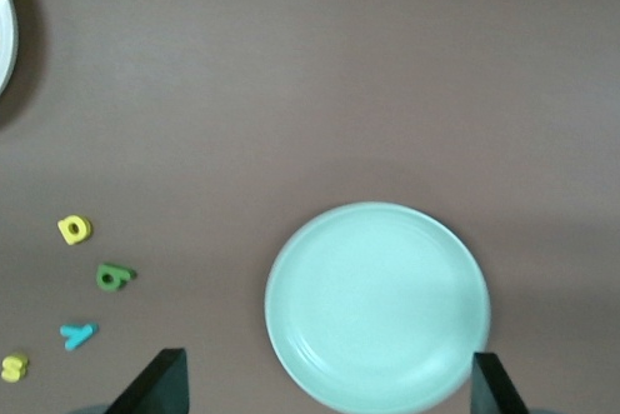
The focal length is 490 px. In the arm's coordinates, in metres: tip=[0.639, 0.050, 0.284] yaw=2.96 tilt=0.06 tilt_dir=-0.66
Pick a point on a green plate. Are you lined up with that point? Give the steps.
Green plate: at (378, 309)
Spot straight below the gripper: (368, 226)
Gap right in the picture ≈ 0.008 m
Gap up in the picture ≈ -0.080 m
Picture right, in the arm's axes = (cos(yaw), sin(yaw)) = (cos(2.96), sin(2.96)) = (-0.984, 0.181)
Picture up, in the arm's axes = (-sin(yaw), cos(yaw)) = (-0.181, -0.984)
Move = gap right × picture right + gap up × picture up = 0.008 × (-0.984, 0.181) + (-0.080) × (-0.181, -0.984) = (0.007, 0.080) m
New position = tip + move = (0.639, 0.050) + (0.007, 0.080) = (0.646, 0.130) m
Length of the move = √(0.007² + 0.080²) = 0.080 m
Lined up (within 0.02 m)? 0.080 ≥ 0.02, so no
